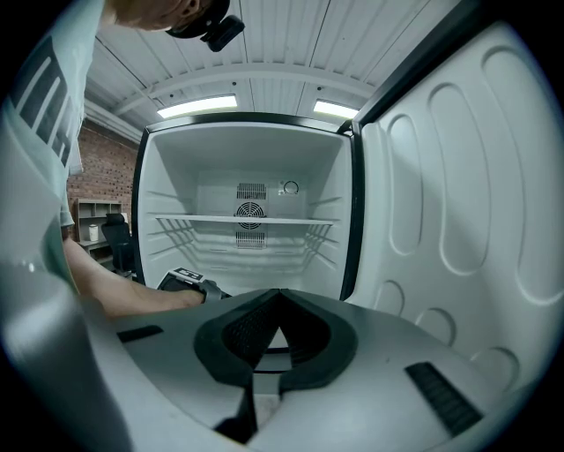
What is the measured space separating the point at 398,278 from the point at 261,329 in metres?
0.137

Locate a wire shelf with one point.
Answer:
(248, 220)

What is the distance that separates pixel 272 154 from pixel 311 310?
0.292 m

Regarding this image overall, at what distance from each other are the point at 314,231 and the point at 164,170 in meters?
0.382

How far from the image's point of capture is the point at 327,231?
273 millimetres

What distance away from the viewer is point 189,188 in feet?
1.058

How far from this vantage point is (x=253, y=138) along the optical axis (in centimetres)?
21.6

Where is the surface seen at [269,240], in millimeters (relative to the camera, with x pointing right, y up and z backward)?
(-37, -51, -413)

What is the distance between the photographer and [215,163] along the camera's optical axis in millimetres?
307

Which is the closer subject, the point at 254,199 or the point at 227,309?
the point at 227,309

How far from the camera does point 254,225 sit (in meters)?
0.397

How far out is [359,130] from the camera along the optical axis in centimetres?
15.6

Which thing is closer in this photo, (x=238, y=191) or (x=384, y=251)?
(x=384, y=251)

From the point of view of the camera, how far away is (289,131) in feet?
0.647

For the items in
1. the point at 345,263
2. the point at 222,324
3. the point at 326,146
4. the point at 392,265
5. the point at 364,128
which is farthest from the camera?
the point at 326,146

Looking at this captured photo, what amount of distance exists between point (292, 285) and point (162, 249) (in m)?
0.387

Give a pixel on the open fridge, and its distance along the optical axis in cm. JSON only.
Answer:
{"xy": [248, 186], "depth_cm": 39.2}

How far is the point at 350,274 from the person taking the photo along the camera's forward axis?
18.3 cm

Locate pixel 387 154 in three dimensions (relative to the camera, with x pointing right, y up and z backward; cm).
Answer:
(12.2, 8.1, -11.9)
